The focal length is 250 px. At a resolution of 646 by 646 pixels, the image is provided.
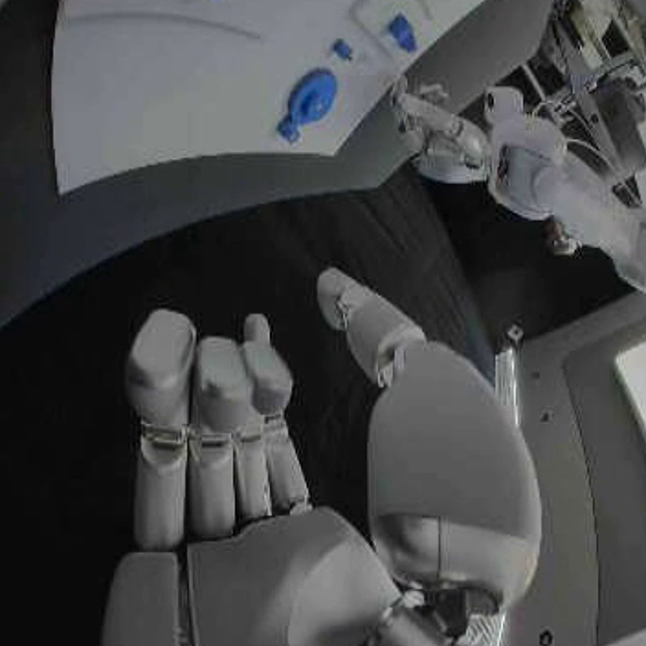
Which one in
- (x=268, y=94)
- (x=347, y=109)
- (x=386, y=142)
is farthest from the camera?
(x=386, y=142)

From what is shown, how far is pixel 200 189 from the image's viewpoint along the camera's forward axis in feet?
0.853

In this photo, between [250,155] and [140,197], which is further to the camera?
[250,155]

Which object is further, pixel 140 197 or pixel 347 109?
pixel 347 109

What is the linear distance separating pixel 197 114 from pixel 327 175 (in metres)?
0.351

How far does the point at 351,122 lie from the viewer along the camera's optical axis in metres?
0.348

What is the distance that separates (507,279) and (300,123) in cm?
335.4

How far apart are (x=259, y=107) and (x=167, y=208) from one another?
5.17 inches

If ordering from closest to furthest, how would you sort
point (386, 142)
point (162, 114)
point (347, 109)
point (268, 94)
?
point (162, 114), point (268, 94), point (347, 109), point (386, 142)

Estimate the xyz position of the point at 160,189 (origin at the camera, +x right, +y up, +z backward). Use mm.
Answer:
(-159, 113, -207)

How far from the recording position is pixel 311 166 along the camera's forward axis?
407mm

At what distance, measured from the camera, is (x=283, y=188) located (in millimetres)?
412

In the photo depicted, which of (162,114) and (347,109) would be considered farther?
(347,109)

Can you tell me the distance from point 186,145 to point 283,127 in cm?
11.0

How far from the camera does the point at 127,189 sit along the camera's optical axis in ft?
0.564

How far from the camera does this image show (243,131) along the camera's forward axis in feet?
0.742

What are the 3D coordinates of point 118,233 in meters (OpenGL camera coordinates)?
(-0.208, 0.082, -0.200)

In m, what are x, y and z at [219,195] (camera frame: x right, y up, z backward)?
(-0.133, 0.137, -0.297)

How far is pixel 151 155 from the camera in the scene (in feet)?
0.540

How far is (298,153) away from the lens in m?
0.344

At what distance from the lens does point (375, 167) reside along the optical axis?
0.630 meters

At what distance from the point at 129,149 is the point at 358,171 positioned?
20.90 inches

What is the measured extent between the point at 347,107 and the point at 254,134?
147 millimetres
